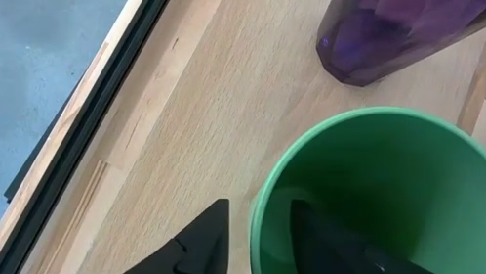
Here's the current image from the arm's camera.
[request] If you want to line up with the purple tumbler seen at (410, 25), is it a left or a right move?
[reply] For the purple tumbler seen at (410, 25), it's right.
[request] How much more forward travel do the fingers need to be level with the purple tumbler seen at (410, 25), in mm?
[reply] The purple tumbler seen at (410, 25): 61 millimetres.
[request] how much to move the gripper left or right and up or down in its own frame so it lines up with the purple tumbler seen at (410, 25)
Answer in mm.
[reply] It's 70 millimetres to the right and 64 millimetres up in the gripper's frame.
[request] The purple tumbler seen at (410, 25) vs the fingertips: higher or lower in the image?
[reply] The purple tumbler seen at (410, 25) is higher in the image.
